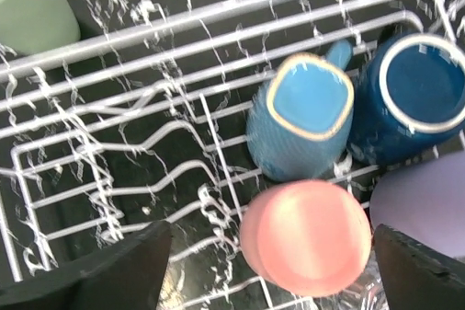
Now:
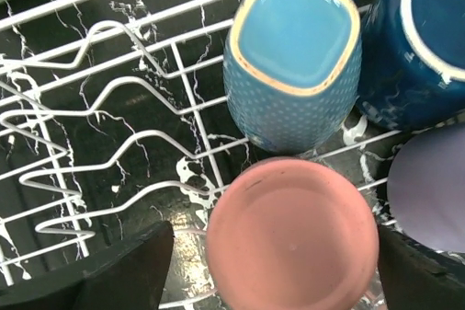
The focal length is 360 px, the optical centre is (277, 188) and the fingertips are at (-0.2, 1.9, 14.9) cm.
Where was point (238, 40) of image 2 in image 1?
[273, 101]
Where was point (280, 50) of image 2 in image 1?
[301, 108]
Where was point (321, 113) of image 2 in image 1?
[326, 152]
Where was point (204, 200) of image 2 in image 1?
[220, 220]
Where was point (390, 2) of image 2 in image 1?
[371, 76]
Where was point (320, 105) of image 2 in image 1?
[326, 146]
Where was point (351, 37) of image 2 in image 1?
[348, 101]
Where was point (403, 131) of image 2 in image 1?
[380, 165]
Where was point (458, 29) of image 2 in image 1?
[418, 96]
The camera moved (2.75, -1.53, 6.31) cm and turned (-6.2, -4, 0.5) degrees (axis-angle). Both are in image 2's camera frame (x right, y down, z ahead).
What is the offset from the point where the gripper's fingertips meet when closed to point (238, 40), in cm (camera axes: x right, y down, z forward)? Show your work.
In image 1: (273, 101)
Lens distortion: small
With the camera's turn undone = (273, 101) rotated by (6.2, 4, -0.5) degrees = (298, 58)
Parallax in x = 298 - 238 = 60 px
Pixels from centre = 298 - 277 = 21 px
Depth = (focal length · move right - pixels from centre · move ahead) / parallax = (360 · 2.75 - 21 · 6.31) / 60 = (990 - 132.51) / 60 = 857.49 / 60 = 14.3 cm
Right of the camera = (x - centre x) · depth / focal length = (238 - 277) · 14.3 / 360 = -1.5 cm
Down from the camera = (y - centre y) · depth / focal length = (40 - 188) · 14.3 / 360 = -5.9 cm
Offset = (right, down, depth) - fingertips = (-1.5, -5.9, 14.3) - (-0.2, 1.9, 14.9) = (-1.3, -7.8, -0.6) cm
Would closing now pinch that exact spot? no
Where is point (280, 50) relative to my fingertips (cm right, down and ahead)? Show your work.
In image 1: (301, 108)
Lens distortion: small
With the camera's turn undone = (301, 108) rotated by (6.2, 4, -0.5) degrees = (327, 65)
Parallax in x = 327 - 280 = 47 px
Pixels from centre = 327 - 277 = 50 px
Depth = (focal length · move right - pixels from centre · move ahead) / parallax = (360 · 2.75 - 50 · 6.31) / 47 = (990 - 315.5) / 47 = 674.5 / 47 = 14.4 cm
Right of the camera = (x - centre x) · depth / focal length = (280 - 277) · 14.4 / 360 = 0.1 cm
Down from the camera = (y - centre y) · depth / focal length = (50 - 188) · 14.4 / 360 = -5.5 cm
Offset = (right, down, depth) - fingertips = (0.1, -5.5, 14.4) - (-0.2, 1.9, 14.9) = (0.3, -7.4, -0.5) cm
Would closing now pinch that exact spot? no
